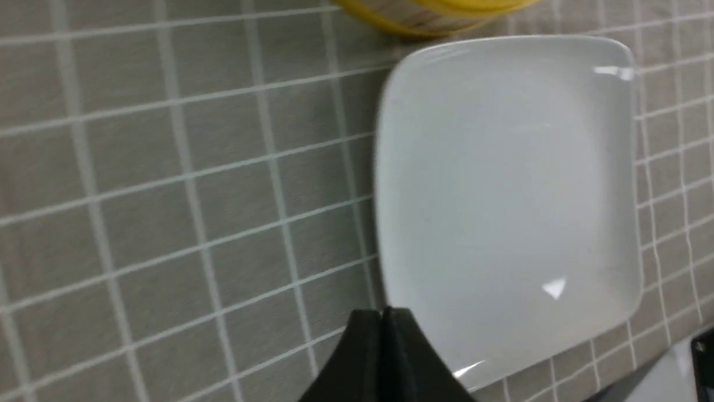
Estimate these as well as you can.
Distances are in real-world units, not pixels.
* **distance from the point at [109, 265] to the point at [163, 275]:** 2.8 cm.
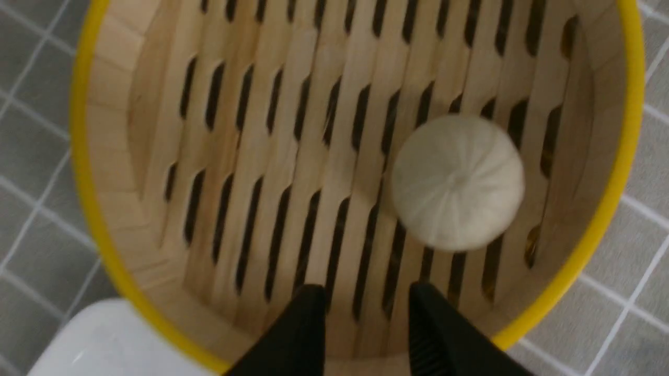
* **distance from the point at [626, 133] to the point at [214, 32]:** 19.3 cm.
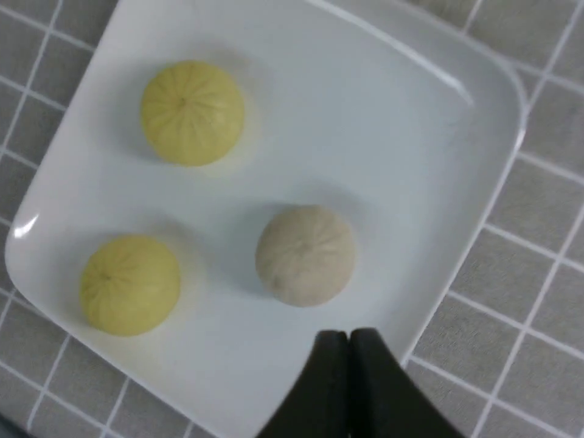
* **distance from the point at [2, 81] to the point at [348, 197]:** 25.3 cm.
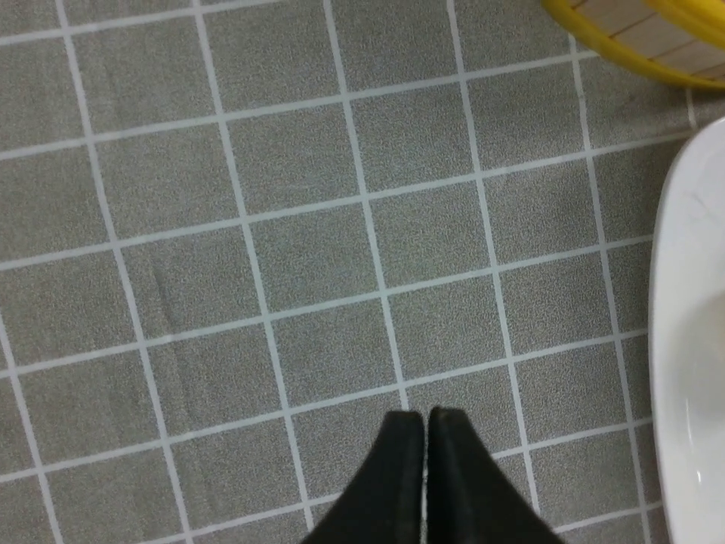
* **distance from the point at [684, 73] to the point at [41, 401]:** 28.3 cm.
